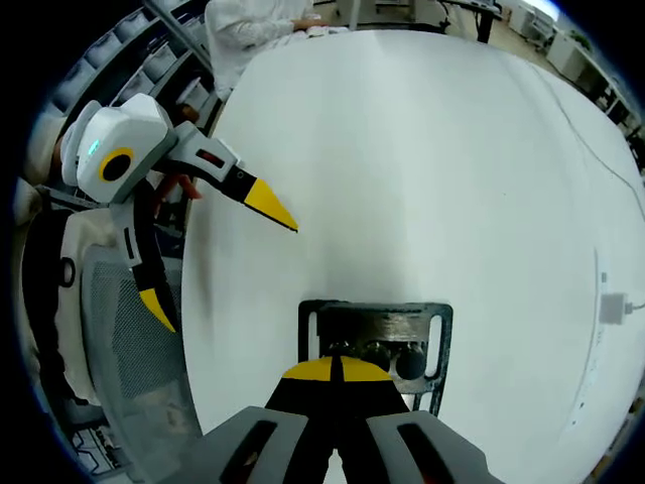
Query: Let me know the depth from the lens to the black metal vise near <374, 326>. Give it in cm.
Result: Somewhere near 13.8 centimetres.
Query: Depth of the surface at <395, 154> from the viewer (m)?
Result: The surface at <395, 154> sits about 0.196 metres away.
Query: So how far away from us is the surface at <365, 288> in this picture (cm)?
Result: The surface at <365, 288> sits about 18.6 centimetres away.
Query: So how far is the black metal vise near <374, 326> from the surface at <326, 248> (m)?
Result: The distance is about 0.089 metres.
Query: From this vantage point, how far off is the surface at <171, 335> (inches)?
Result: I'd say 9.4 inches.
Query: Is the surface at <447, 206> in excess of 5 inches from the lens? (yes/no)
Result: Yes.
